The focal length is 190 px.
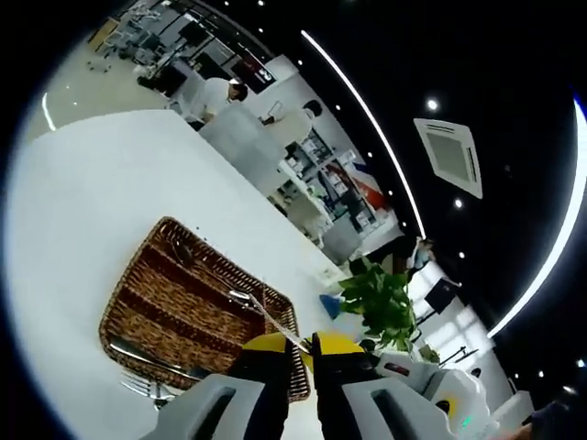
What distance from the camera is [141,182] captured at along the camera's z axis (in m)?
0.302

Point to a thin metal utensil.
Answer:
(271, 321)

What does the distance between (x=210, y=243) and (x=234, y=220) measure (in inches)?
6.90

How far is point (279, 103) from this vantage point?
374.6cm

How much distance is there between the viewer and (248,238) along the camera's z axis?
1.919 feet

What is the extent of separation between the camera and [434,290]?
67.59 inches

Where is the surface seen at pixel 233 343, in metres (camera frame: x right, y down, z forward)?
(-0.107, 0.160, 0.246)

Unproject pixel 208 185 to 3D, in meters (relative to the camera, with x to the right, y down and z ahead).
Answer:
(-0.314, -0.170, 0.565)

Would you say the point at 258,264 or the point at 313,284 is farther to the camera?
the point at 313,284

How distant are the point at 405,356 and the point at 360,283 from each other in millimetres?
511

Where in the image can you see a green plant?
(381, 302)

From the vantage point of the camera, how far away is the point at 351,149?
4533mm

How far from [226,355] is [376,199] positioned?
5.474 meters

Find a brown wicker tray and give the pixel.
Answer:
(183,307)

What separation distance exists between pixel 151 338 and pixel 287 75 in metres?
5.186

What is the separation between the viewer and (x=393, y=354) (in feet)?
0.446

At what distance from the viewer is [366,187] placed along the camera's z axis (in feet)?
16.256

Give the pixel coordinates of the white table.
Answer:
[83, 211]

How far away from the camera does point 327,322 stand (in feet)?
2.180

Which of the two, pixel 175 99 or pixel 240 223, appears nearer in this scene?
pixel 240 223

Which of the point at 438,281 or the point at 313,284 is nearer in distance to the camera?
the point at 313,284

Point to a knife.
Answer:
[149, 358]
